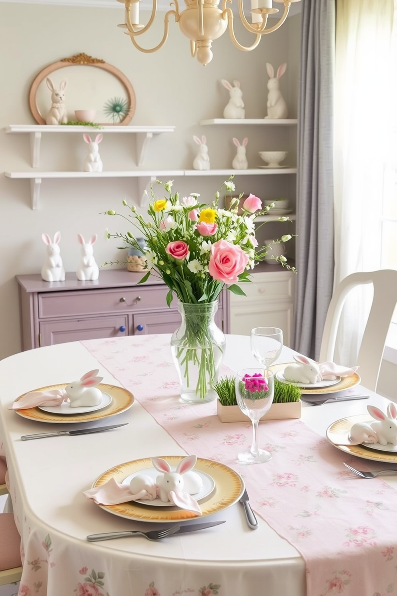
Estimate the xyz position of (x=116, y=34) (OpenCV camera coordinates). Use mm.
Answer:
(-475, -1528, 3871)

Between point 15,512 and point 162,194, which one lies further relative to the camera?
point 162,194

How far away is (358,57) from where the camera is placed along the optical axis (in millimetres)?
3348

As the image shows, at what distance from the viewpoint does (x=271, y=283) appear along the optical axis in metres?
4.00

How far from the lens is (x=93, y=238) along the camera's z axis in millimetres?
3625

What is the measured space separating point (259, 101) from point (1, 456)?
9.85ft

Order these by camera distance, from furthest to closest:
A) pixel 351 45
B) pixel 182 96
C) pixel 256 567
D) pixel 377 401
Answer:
pixel 182 96 > pixel 351 45 > pixel 377 401 > pixel 256 567

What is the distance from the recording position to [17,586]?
223 centimetres

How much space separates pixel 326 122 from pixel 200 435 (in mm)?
2486

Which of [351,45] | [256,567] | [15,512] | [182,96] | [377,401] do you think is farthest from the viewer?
[182,96]

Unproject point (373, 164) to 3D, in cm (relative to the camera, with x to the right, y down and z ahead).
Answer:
(88, -67, 335)

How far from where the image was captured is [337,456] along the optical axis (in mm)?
1435

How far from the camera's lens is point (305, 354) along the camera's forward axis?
12.5ft

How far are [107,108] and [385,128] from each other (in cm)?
159

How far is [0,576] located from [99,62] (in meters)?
3.09

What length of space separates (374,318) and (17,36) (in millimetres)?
2647

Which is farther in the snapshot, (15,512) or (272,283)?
(272,283)

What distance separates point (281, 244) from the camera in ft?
14.2

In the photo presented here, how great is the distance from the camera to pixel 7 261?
386 centimetres

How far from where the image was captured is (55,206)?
3.93 m

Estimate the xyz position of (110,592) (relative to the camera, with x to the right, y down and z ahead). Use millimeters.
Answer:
(-141, 472, 1070)

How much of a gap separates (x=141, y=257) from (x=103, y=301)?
1.56 feet
